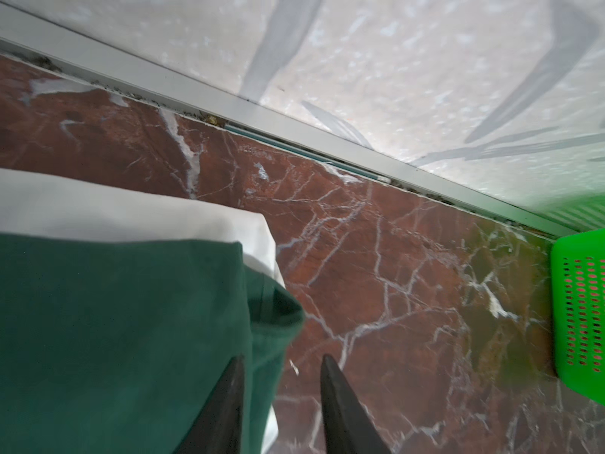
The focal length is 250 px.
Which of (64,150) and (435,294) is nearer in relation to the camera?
(64,150)

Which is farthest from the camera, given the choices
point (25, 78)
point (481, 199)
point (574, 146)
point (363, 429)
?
point (481, 199)

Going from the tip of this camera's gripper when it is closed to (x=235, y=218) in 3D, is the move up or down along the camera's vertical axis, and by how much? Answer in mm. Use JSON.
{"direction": "up", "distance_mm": 55}

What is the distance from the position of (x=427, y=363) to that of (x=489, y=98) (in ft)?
0.750

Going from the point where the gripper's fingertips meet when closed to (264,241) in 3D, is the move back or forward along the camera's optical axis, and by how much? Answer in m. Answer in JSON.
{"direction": "forward", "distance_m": 0.061}

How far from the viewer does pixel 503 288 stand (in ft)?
1.141

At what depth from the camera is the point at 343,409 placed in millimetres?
69

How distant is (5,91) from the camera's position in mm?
124

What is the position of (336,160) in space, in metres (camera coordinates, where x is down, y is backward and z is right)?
(-0.063, -0.262, 0.033)

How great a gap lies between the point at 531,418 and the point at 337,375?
43.1 cm

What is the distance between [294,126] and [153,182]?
0.437 ft

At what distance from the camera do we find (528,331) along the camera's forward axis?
0.367 metres

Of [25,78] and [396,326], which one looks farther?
[396,326]

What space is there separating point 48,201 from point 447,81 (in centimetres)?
25.5

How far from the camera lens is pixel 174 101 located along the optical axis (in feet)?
0.606

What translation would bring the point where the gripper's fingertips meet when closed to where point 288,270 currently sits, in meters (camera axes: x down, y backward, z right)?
(-0.019, -0.106, -0.003)

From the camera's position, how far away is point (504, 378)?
33.0 cm

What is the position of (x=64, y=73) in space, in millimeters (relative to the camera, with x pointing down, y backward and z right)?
(-94, -153, -157)

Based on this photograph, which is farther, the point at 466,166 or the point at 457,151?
the point at 466,166

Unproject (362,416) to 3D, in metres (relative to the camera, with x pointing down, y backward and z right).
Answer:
(0.046, -0.068, 0.015)

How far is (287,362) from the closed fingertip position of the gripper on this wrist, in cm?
10.8

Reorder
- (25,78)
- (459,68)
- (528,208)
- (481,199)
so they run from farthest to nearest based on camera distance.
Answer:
(528,208) > (481,199) > (459,68) > (25,78)

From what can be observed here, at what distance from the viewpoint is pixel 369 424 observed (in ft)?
0.216

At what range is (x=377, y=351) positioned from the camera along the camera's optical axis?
0.236 m

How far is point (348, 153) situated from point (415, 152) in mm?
79

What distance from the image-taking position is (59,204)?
0.115 metres

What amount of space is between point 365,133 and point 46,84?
0.797 ft
